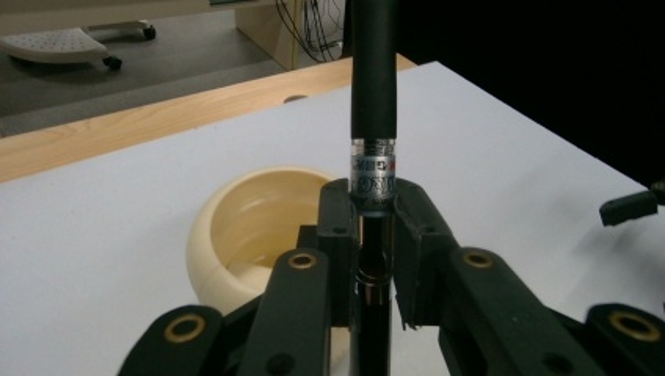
**What is the distance between the cup at (234, 234) and the spot at pixel (176, 293), measured point to point? Tell me briefly.**
Best guess: 8.7 cm.

**The cup at (234, 234) is how far from the camera? Answer in a sentence.**
The camera is 19.4 cm from the cup at (234, 234).

**Quick one: how much further out is the spot at pixel (430, 46) than the spot at pixel (121, 278)? Tell me briefly.**
Just about 77.8 cm.

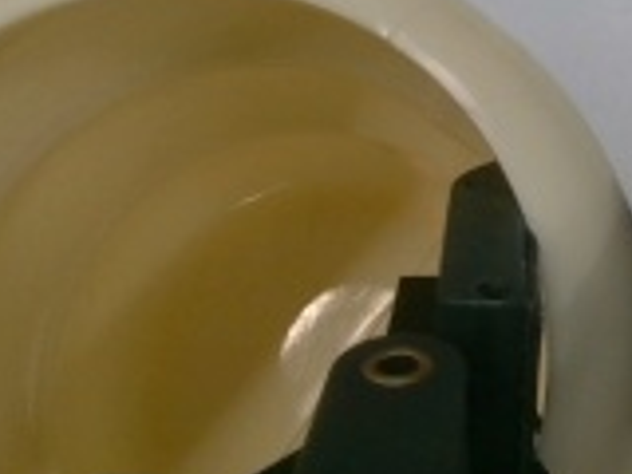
**What is the distance between the cream ceramic bowl at (57, 302) and the spot at pixel (618, 124), measured point to point? Tell me briefly.**
Best guess: 12.5 cm.

**The cream ceramic bowl at (57, 302) is how far from the camera? Answer in a sentence.**
The camera is 16.5 cm from the cream ceramic bowl at (57, 302).

